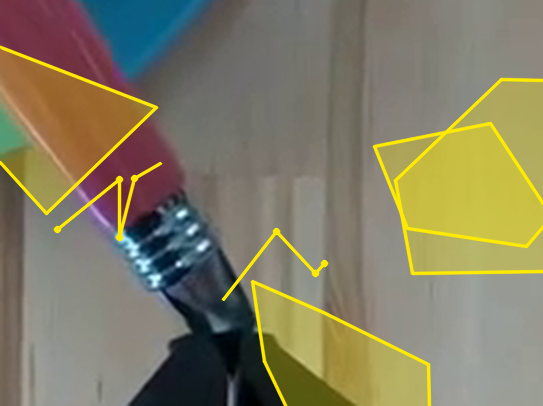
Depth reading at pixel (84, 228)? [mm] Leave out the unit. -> 250
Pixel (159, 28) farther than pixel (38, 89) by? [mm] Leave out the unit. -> 138
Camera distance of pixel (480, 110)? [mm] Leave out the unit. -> 255
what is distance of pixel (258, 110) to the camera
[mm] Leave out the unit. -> 253
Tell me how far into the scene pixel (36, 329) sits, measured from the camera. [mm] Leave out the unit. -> 249
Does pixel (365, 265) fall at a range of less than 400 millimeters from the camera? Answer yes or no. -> yes
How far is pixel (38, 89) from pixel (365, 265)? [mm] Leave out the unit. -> 180
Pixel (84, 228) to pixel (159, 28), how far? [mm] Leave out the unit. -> 65
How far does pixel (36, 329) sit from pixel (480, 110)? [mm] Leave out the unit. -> 143
